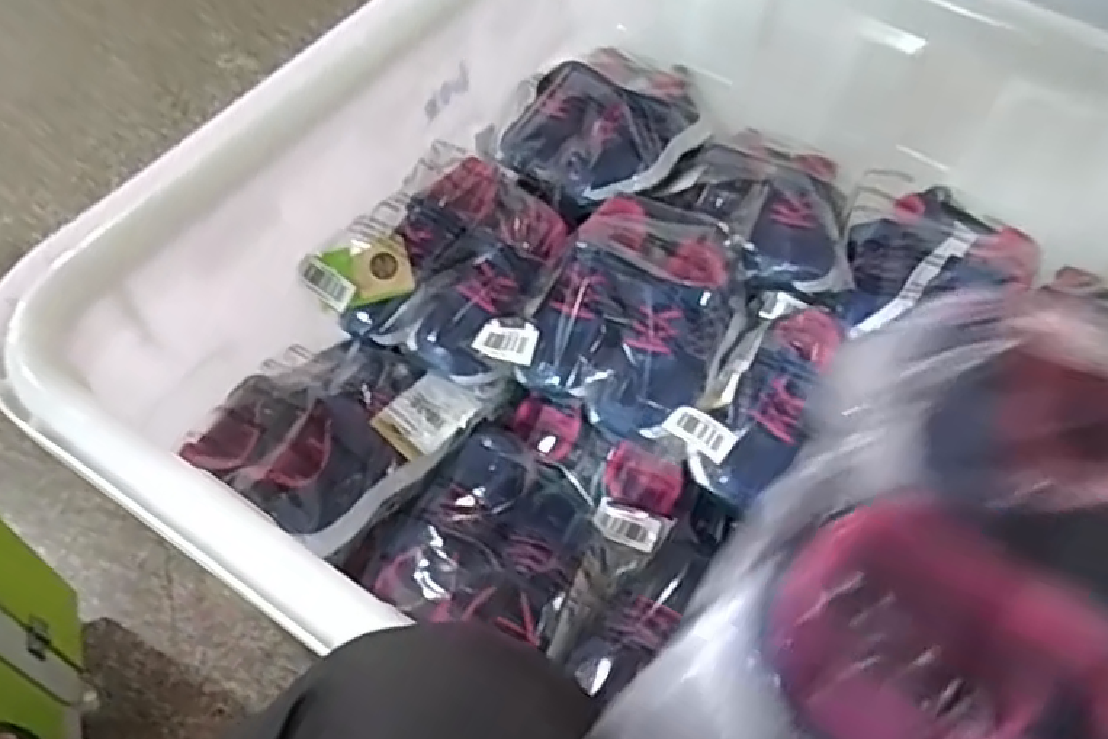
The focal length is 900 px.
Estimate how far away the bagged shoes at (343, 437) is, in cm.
69.8
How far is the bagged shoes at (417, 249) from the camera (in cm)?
75.5
